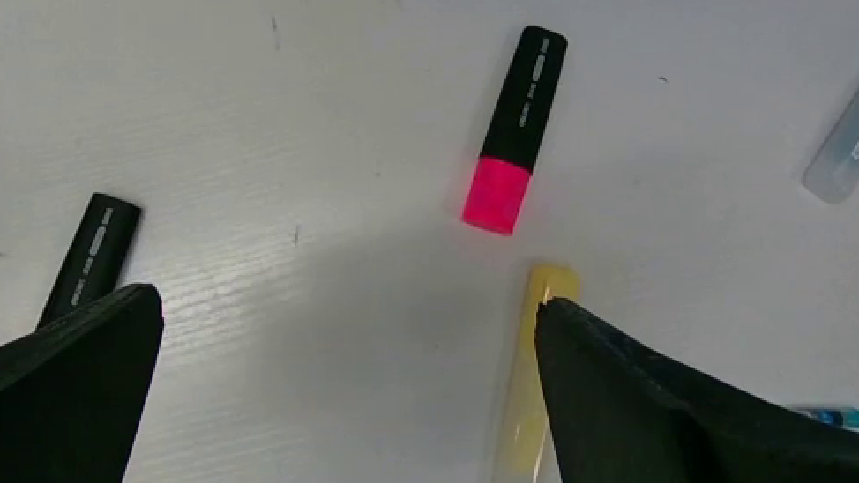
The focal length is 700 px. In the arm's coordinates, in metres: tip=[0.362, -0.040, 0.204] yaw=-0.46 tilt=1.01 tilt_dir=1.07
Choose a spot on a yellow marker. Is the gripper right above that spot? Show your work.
Yellow marker: pixel (522, 438)
Spot straight below the gripper: (334, 310)
Gap right in the image ≈ 0.091 m
Gap up in the image ≈ -0.060 m
Image right, in the arm's axes = (cos(yaw), sin(yaw)) = (cos(-0.46), sin(-0.46)) = (0.896, -0.444)
Image up, in the arm's axes = (-sin(yaw), cos(yaw)) = (0.444, 0.896)
Move = gap right × image right + gap up × image up = 0.091 × (0.896, -0.444) + (-0.060) × (0.444, 0.896) = (0.055, -0.094) m
New position = tip + move = (0.362, -0.040) + (0.055, -0.094) = (0.417, -0.134) m
Distance to move = √(0.055² + (-0.094)²) = 0.109 m
Lined up (within 0.02 m)? 0.109 ≥ 0.02, so no
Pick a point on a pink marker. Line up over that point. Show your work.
Pink marker: pixel (515, 134)
Spot straight below the gripper: (334, 310)
Gap right in the image ≈ 0.086 m
Gap up in the image ≈ 0.085 m
Image right, in the arm's axes = (cos(yaw), sin(yaw)) = (cos(-0.46), sin(-0.46)) = (0.896, -0.444)
Image up, in the arm's axes = (-sin(yaw), cos(yaw)) = (0.444, 0.896)
Move = gap right × image right + gap up × image up = 0.086 × (0.896, -0.444) + 0.085 × (0.444, 0.896) = (0.115, 0.038) m
New position = tip + move = (0.362, -0.040) + (0.115, 0.038) = (0.477, -0.002) m
Distance to move = √(0.115² + 0.038²) = 0.121 m
Lined up to begin with (within 0.02 m)? 0.121 ≥ 0.02, so no
